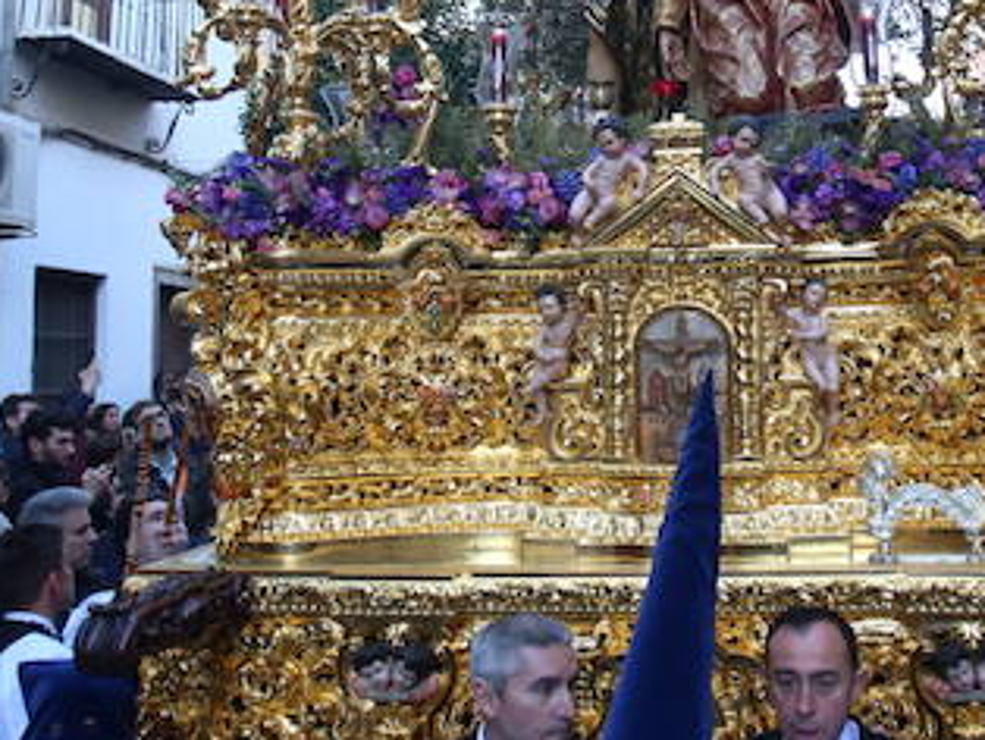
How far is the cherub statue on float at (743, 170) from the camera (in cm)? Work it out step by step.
Edges: (735, 126), (778, 230)
Physical span ≈ 35.0 cm
Span in pixels = √((778 - 735)² + (230 - 126)²) = 113 px
Focal length ≈ 1520 px
Depth = focal length · physical span / span in pixels = 1520 · 35.0 / 113 = 470.8 cm
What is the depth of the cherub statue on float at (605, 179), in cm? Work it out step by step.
Edges: (617, 117), (581, 230)
Physical span ≈ 37.6 cm
Span in pixels = √((617 - 581)² + (230 - 117)²) = 119 px
Depth = focal length · physical span / span in pixels = 1520 · 37.6 / 119 = 480.3 cm
